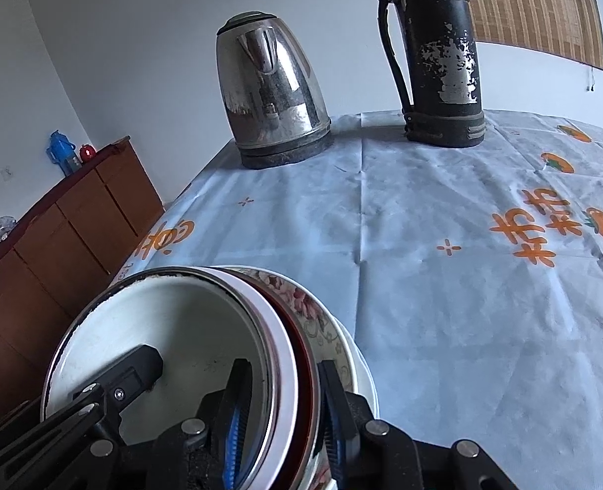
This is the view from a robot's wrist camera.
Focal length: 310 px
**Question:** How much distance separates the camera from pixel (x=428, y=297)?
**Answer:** 203 mm

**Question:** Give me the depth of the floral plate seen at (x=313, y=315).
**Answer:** 153 mm

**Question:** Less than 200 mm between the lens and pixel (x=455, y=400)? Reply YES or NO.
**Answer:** YES

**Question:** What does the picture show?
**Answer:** A black gripper is at a group of nested bowls and plates by a table with a pale blue patterned cover, with a metal kettle and a worn dark container standing at the back.

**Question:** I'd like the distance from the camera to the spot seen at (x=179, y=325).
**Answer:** 135 mm

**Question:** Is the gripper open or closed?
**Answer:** Partly open, around the dishes

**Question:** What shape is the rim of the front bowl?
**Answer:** Round

